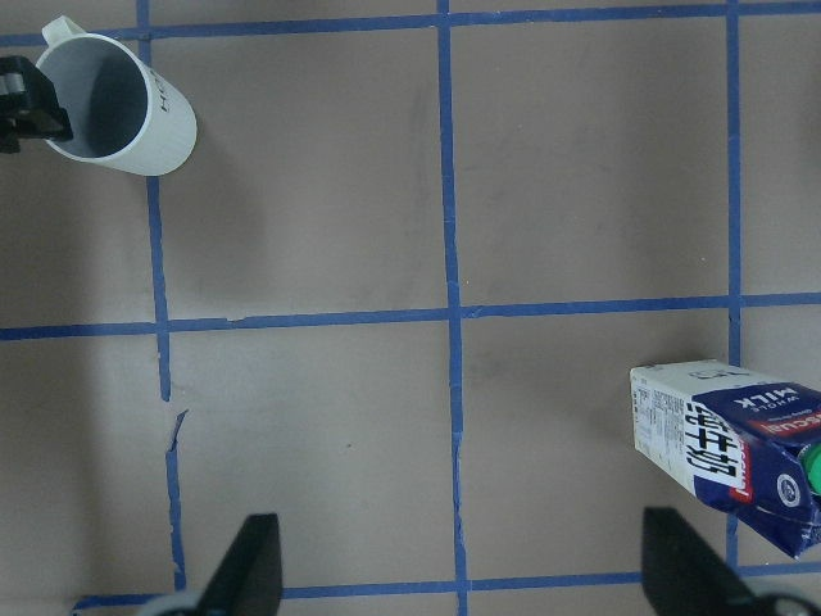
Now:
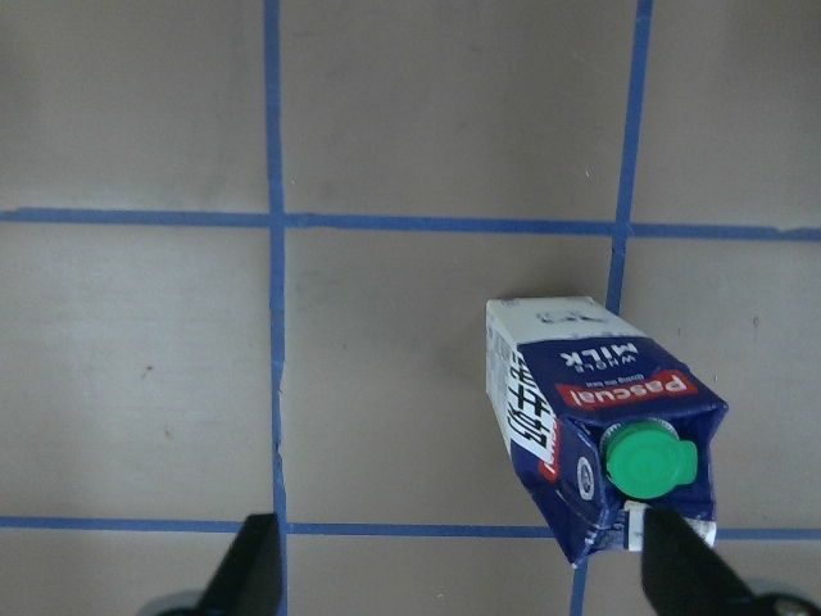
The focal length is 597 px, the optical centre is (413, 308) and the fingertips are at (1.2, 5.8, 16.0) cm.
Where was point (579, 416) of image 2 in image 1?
[780, 440]
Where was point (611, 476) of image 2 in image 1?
[812, 485]
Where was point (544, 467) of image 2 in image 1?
[735, 492]
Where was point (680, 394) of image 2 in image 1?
out of view
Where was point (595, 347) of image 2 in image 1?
[760, 392]
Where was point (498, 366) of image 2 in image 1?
[663, 419]
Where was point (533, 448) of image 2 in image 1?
[720, 479]
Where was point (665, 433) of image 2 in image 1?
out of view
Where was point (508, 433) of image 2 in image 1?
[689, 471]
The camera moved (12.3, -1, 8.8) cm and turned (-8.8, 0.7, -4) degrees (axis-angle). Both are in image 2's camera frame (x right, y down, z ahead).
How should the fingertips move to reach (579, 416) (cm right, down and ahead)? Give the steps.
Same point in image 1: (780, 440)
Lens distortion: small
Corrected for the turn = (780, 440) rotated by (8.8, -0.7, 4) degrees = (755, 370)
Shift in x = 755 − 579 = 176 px
Pixels from centre = 755 − 413 = 342 px
Depth = (focal length × move right − pixels from centre × move ahead) / shift = (597 × 12.3 − 342 × 8.8) / 176 = (7343.1 − 3009.6) / 176 = 4333.5 / 176 = 24.6 cm
Right of the camera = (x − centre x) × depth / focal length = (579 − 413) × 24.6 / 597 = 6.8 cm
Down from the camera = (y − centre y) × depth / focal length = (416 − 308) × 24.6 / 597 = 4.5 cm
From the fingertips = (right, down, depth) − fingertips = (6.8, 4.5, 24.6) − (1.2, 5.8, 16.0) = (5.6, -1.3, 8.6) cm
If I closed now, would that point be between the fingertips? no
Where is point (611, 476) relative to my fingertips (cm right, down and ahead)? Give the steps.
Same point in image 1: (812, 485)
Lens distortion: small
Corrected for the turn = (812, 485) rotated by (8.8, -0.7, 4) degrees = (778, 414)
Shift in x = 778 − 611 = 167 px
Pixels from centre = 778 − 413 = 365 px
Depth = (focal length × move right − pixels from centre × move ahead) / shift = (597 × 12.3 − 365 × 8.8) / 167 = (7343.1 − 3212) / 167 = 4131.1 / 167 = 24.7 cm
Right of the camera = (x − centre x) × depth / focal length = (611 − 413) × 24.7 / 597 = 8.2 cm
Down from the camera = (y − centre y) × depth / focal length = (476 − 308) × 24.7 / 597 = 7.0 cm
From the fingertips = (right, down, depth) − fingertips = (8.2, 7.0, 24.7) − (1.2, 5.8, 16.0) = (7.0, 1.2, 8.7) cm
If I closed now, would that point be between the fingertips? no
